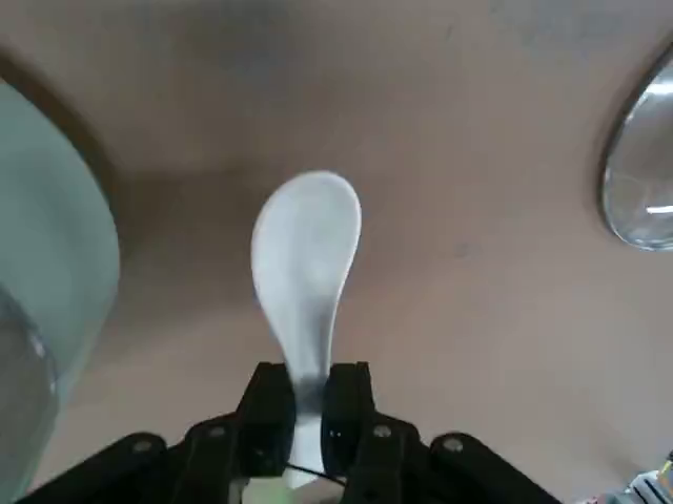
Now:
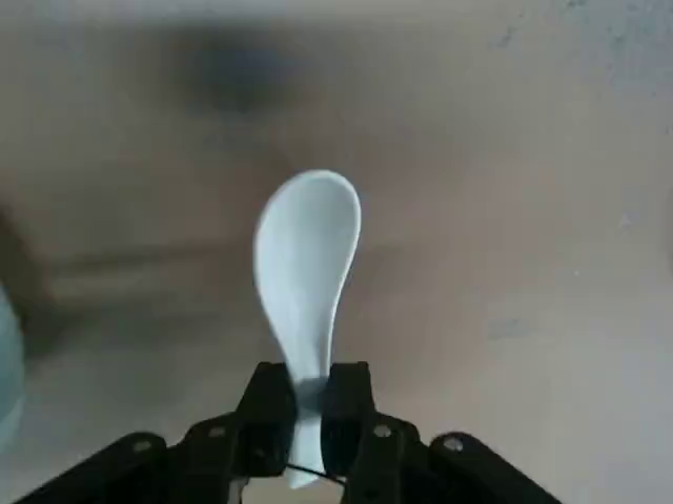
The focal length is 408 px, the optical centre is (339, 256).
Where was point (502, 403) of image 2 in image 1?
[458, 313]
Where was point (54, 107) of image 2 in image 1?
[142, 80]
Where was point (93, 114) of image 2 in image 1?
[167, 85]
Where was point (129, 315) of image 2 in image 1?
[183, 230]
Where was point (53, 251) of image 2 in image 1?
[134, 181]
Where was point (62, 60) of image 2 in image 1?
[150, 49]
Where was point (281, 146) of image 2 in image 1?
[292, 108]
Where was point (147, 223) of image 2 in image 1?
[199, 162]
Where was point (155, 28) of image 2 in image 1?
[210, 28]
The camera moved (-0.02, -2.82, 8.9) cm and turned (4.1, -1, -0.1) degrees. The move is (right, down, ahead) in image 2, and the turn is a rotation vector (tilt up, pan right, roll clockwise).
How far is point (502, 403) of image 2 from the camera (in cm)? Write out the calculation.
Match in image 1: (458, 313)
Lens distortion: small
Without the rotation = (458, 313) rotated by (-4.1, 1, 0.1) degrees = (467, 344)
Disparity in y = 344 − 403 = -59 px
Pixels from centre = 344 − 256 = 88 px
Depth = (focal length × move down − pixels from centre × move ahead) / disparity = (408 × (-2.82) − 88 × 8.9) / (-59) = (-1150.56 − 783.2) / (-59) = -1933.76 / (-59) = 32.8 cm
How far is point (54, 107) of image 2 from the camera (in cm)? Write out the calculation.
Match in image 1: (142, 80)
Lens distortion: small
Without the rotation = (142, 80) rotated by (-4.1, 1, 0.1) degrees = (156, 115)
Disparity in x = 156 − 54 = 102 px
Pixels from centre = 156 − 339 = -183 px
Depth = (focal length × move right − pixels from centre × move ahead) / disparity = (408 × (-0.02) − (-183) × 8.9) / 102 = (-8.16 − (-1628.7)) / 102 = 1620.54 / 102 = 15.9 cm
